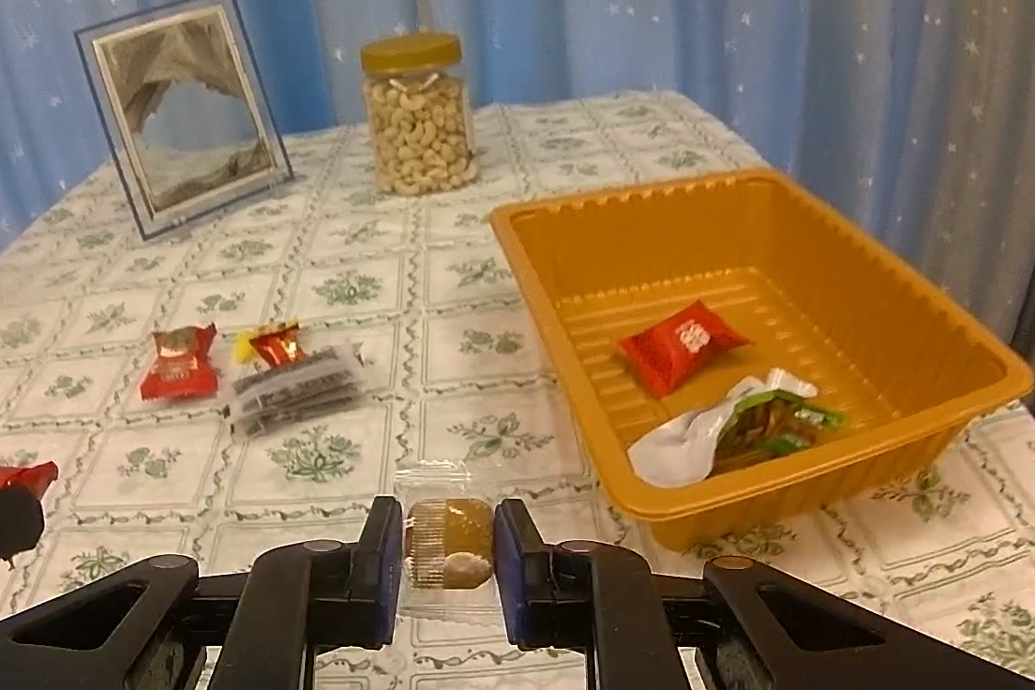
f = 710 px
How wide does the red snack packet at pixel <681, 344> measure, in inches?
1.3 inches.
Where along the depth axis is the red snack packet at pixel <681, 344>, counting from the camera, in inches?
14.6 inches.
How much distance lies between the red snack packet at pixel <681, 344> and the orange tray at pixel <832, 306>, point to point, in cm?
11.0 centimeters.
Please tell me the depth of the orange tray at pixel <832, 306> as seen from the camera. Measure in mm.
383 millimeters.
